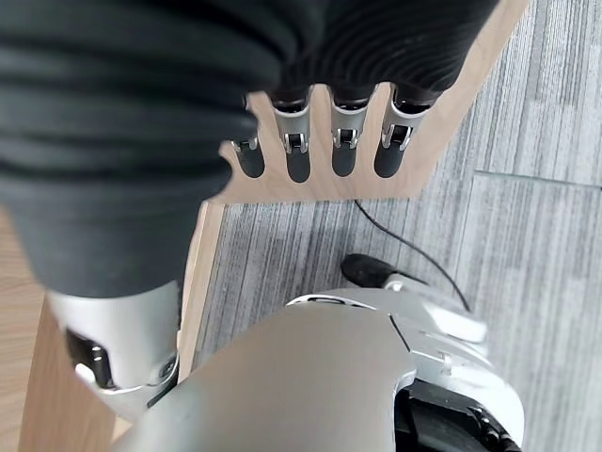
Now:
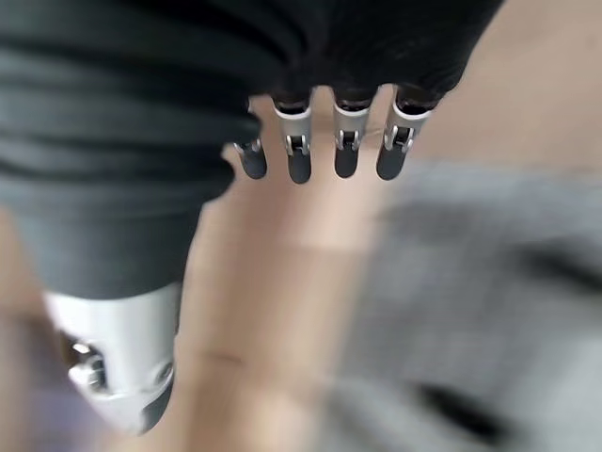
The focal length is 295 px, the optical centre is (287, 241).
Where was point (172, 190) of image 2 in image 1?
on the gripper
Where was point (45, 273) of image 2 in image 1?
on the gripper
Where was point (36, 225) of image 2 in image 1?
on the gripper
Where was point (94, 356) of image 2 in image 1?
on the gripper
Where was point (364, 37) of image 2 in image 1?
on the gripper
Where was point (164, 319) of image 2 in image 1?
on the gripper
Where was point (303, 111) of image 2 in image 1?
on the gripper
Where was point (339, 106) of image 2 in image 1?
on the gripper
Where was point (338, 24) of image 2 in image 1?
on the gripper
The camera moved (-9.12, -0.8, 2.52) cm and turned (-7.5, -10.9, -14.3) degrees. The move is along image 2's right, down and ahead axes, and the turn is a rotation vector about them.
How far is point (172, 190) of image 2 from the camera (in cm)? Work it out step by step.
Match in image 1: it moves with the camera, so can't triangulate
Depth by eye ≈ 5.5 cm
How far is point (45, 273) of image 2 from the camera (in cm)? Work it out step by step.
Match in image 1: it moves with the camera, so can't triangulate
Depth by eye ≈ 5.6 cm
